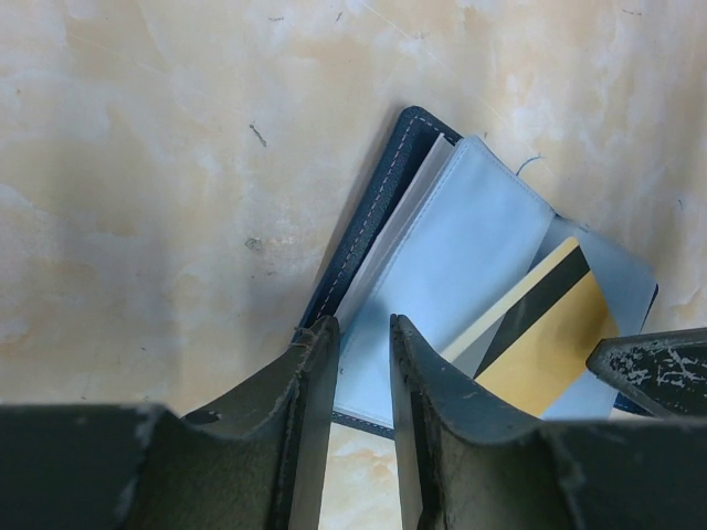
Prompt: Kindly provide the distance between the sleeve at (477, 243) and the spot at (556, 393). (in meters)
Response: 0.077 m

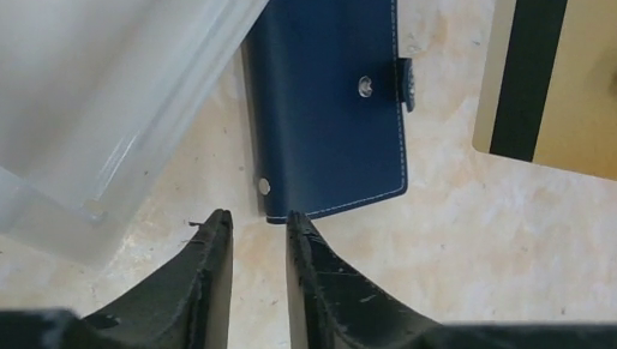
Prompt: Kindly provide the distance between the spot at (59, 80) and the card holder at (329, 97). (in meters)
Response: 0.106 m

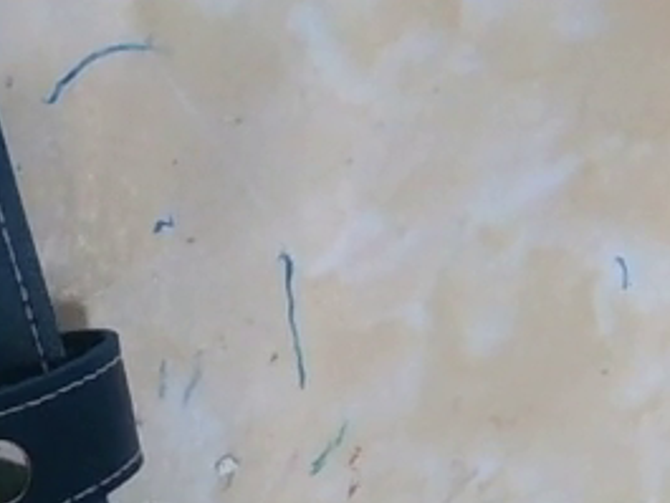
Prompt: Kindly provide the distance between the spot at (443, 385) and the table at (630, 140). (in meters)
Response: 0.055 m

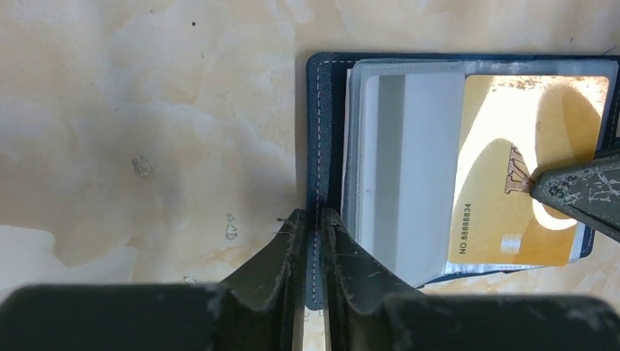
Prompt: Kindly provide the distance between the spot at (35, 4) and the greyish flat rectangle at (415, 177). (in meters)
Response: 0.136 m

